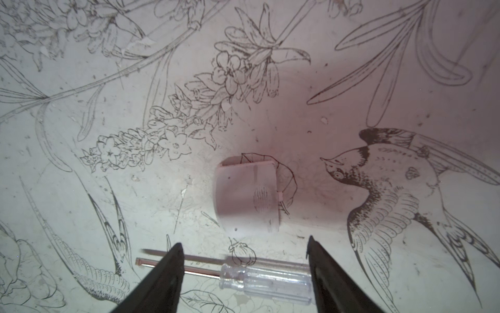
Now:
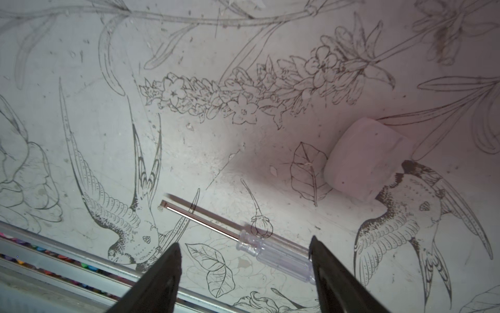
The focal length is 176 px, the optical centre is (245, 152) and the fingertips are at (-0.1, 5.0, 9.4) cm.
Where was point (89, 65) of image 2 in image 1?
[36, 156]
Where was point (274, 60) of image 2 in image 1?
[182, 85]
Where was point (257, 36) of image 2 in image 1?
[157, 71]
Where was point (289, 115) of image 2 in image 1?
[219, 132]
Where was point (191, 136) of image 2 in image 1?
[139, 186]
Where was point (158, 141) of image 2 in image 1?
[115, 202]
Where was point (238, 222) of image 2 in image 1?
[217, 256]
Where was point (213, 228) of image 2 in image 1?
[191, 272]
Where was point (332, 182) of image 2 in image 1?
[293, 183]
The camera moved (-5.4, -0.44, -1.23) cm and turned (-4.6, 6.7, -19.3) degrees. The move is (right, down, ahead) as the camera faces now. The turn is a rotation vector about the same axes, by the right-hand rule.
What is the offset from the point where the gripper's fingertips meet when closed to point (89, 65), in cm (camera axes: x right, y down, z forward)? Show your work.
Match in image 1: (36, 156)
Lens distortion: small
With the camera's turn undone = (36, 156) rotated by (4.6, -6.7, 19.3) degrees = (-11, 55)
Shift in x = -11 - 89 = -100 px
Pixels from centre = -11 - 245 = -256 px
Depth = (focal length * move right - pixels from centre * move ahead) / shift = (176 * (-5.4) - (-256) * (-1.23)) / (-100) = (-950.4 - 314.88) / (-100) = -1265.28 / (-100) = 12.7 cm
Right of the camera ~ -11.3 cm
Down from the camera ~ -5.8 cm
From the fingertips = (right, down, depth) - fingertips = (-11.3, -5.8, 12.7) - (-0.1, 5.0, 9.4) = (-11.2, -10.8, 3.3) cm
Between the fingers? no
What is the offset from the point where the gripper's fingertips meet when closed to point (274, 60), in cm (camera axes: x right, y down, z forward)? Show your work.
Match in image 1: (182, 85)
Lens distortion: small
With the camera's turn undone = (182, 85) rotated by (4.6, -6.7, 19.3) degrees = (186, 43)
Shift in x = 186 - 274 = -88 px
Pixels from centre = 186 - 245 = -59 px
Depth = (focal length * move right - pixels from centre * move ahead) / shift = (176 * (-5.4) - (-59) * (-1.23)) / (-88) = (-950.4 - 72.57) / (-88) = -1022.97 / (-88) = 11.6 cm
Right of the camera ~ 1.9 cm
Down from the camera ~ -5.7 cm
From the fingertips = (right, down, depth) - fingertips = (1.9, -5.7, 11.6) - (-0.1, 5.0, 9.4) = (2.0, -10.7, 2.2) cm
Between the fingers? no
